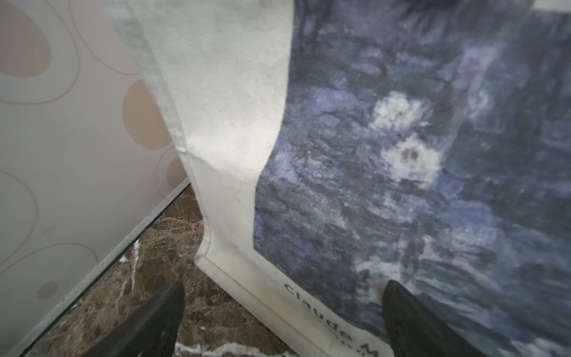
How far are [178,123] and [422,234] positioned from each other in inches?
6.66

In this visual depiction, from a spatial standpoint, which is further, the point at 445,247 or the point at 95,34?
the point at 95,34

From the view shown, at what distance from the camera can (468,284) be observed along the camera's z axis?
84 mm

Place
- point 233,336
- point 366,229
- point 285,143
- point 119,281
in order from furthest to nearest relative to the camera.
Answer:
point 119,281 → point 233,336 → point 285,143 → point 366,229

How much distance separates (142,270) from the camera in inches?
9.26

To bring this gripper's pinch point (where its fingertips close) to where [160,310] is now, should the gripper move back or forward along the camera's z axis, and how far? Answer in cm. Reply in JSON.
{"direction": "back", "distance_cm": 1.7}

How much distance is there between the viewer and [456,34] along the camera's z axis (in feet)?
0.263

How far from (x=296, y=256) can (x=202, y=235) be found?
0.611 feet

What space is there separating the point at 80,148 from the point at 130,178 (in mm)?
76

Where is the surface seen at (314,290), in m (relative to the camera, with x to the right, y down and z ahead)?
(0.020, 0.065, 0.125)

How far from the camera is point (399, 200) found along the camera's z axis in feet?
0.313

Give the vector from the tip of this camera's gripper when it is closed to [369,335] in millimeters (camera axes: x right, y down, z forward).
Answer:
(49, 30, 17)

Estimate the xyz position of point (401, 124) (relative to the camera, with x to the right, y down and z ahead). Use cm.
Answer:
(5.6, -2.4, 9.4)

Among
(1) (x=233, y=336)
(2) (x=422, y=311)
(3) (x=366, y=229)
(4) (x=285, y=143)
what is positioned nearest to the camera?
(2) (x=422, y=311)

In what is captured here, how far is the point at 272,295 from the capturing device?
0.679 ft

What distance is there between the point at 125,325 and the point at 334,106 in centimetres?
12.5

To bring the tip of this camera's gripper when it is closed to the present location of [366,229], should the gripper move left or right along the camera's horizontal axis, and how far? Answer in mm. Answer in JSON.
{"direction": "right", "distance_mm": 43}

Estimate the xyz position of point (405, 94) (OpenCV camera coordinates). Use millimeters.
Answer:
(57, -37, 92)

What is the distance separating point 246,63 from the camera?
4.40 inches

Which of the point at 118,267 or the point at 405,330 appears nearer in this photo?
the point at 405,330

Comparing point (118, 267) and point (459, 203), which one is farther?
point (118, 267)

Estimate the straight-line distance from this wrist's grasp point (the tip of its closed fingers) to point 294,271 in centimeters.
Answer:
4.0

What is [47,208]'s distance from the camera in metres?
0.223

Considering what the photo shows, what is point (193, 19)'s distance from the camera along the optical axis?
0.104 meters

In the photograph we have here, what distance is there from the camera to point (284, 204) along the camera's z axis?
12.3 cm

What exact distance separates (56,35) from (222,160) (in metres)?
0.239

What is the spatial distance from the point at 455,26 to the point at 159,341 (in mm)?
167
